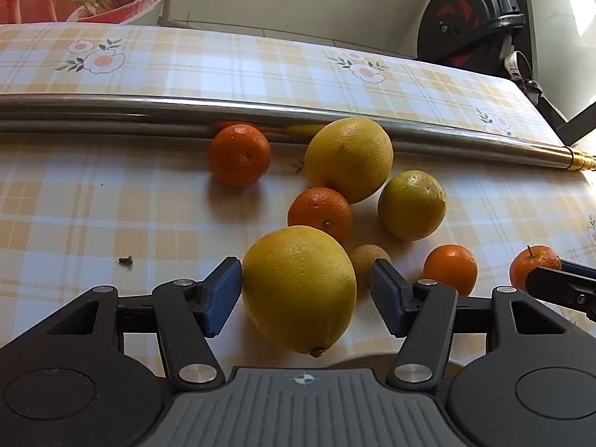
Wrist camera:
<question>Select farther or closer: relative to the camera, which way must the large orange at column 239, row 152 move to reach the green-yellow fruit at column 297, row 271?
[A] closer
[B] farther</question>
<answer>A</answer>
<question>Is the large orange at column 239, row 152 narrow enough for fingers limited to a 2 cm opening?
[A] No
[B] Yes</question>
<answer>A</answer>
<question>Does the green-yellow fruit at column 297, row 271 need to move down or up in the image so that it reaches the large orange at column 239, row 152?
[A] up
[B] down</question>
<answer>A</answer>
